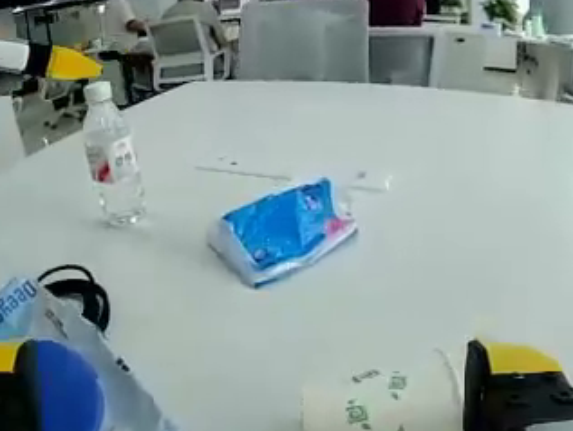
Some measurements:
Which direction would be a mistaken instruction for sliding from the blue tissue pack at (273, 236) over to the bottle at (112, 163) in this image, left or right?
right
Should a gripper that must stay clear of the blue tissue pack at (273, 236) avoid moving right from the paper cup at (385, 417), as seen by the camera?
no
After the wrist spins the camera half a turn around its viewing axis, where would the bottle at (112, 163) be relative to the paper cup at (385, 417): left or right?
right
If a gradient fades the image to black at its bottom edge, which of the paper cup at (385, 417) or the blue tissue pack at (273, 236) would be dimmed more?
the paper cup
